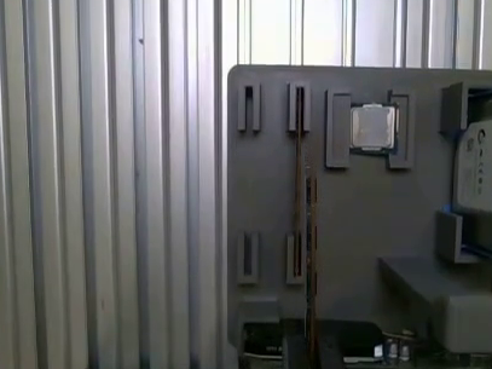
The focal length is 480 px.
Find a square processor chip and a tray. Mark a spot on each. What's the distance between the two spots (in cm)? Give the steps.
Square processor chip: pixel (372, 127), depth ≈ 34.9 cm
Tray: pixel (372, 226), depth ≈ 36.4 cm
Difference across the image ≈ 7.3 cm
Depth difference = 36.4 - 34.9 = 1.5 cm
Straight-line distance = √(difference across the image² + depth difference²) = √(7.3² + 1.5²) = 7.5 cm
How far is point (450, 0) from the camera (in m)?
0.356
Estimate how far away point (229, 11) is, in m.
0.351
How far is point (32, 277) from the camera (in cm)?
36.3
